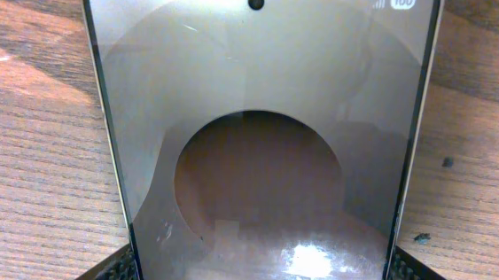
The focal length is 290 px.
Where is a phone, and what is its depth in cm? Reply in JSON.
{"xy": [262, 90], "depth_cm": 7.3}
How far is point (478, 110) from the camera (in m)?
0.077
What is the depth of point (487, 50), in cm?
7.2
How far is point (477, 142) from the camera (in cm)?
8.0
